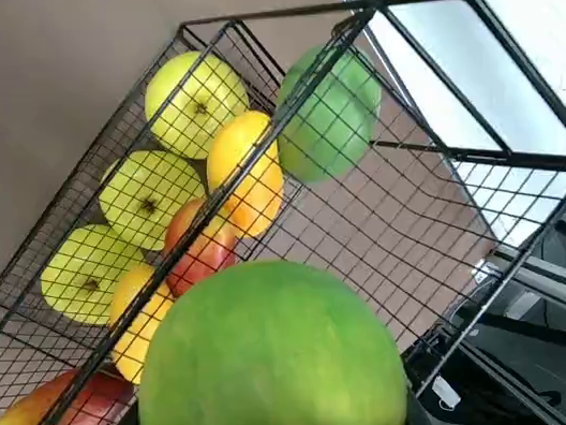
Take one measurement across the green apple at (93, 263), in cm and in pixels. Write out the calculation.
Actual size ≈ 10.2 cm
Opposite edges: (65, 314), (112, 230)
Size in pixels = √((112 - 65)² + (314 - 230)²) = 96 px
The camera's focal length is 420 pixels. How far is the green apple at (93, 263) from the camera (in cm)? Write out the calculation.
Distance = focal length · actual size / size in pixels = 420 · 10.2 / 96 = 44.6 cm
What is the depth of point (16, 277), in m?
0.499
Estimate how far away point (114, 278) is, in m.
0.447
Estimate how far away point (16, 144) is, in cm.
46.8
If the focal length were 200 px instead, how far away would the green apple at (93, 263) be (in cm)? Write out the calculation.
Distance = focal length · actual size / size in pixels = 200 · 10.2 / 96 = 21.2 cm
